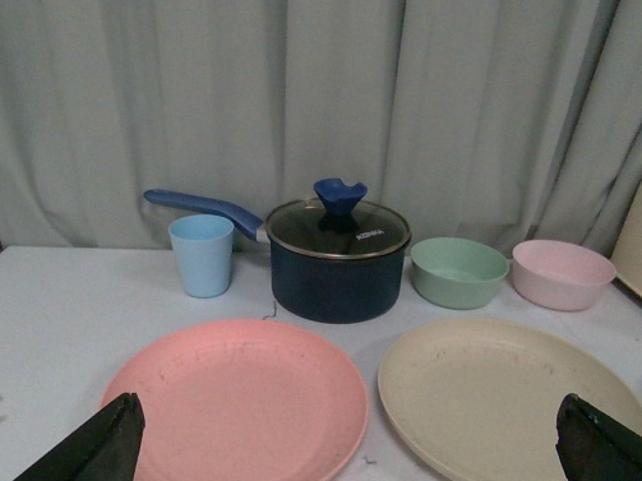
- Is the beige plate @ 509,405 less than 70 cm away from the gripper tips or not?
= yes
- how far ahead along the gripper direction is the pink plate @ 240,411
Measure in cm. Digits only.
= 25.9
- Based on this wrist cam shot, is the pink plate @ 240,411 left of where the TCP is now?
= yes
